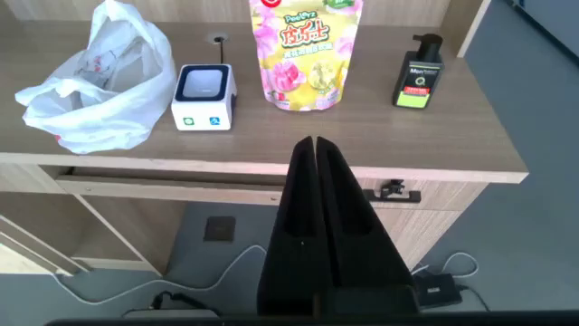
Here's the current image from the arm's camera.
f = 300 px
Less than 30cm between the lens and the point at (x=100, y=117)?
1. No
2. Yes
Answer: 1.
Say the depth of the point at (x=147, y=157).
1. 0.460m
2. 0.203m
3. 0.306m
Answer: 1.
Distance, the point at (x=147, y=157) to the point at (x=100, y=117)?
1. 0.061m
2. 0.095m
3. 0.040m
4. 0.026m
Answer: 2.
